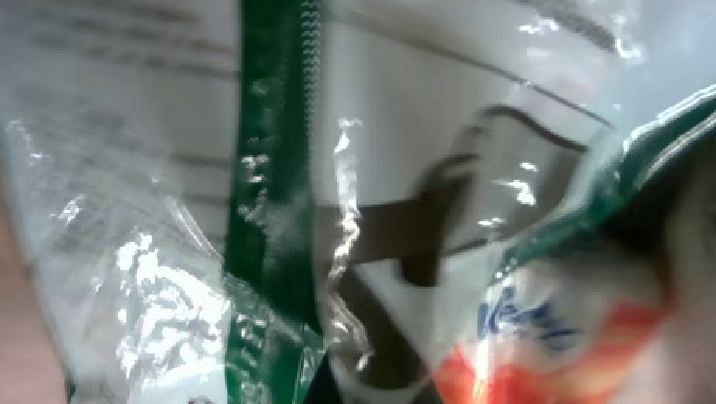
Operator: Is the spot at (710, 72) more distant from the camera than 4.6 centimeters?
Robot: Yep.
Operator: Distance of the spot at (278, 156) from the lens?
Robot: 11.1 centimeters.
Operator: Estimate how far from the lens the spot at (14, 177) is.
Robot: 11.8 centimeters.
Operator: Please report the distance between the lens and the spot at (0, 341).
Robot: 15.0 centimeters.
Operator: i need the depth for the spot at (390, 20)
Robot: 9.2 centimeters.
